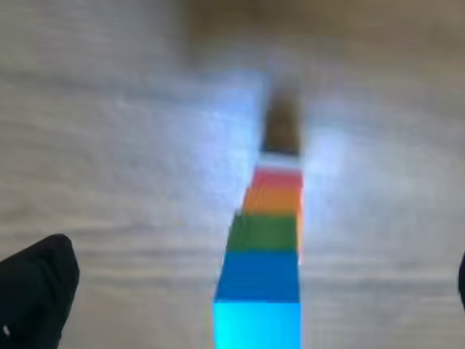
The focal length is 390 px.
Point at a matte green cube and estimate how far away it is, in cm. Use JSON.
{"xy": [260, 232], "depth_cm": 14.4}
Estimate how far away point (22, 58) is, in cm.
22.5
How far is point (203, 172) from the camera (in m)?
0.24
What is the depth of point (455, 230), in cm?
24.4
